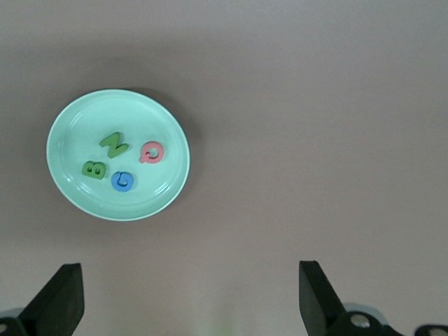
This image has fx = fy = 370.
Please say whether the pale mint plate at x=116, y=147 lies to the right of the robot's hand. Nope
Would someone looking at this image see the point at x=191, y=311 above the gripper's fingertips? Nope
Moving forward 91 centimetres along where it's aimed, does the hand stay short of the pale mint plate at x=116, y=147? Nope
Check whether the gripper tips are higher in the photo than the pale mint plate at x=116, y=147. Nope
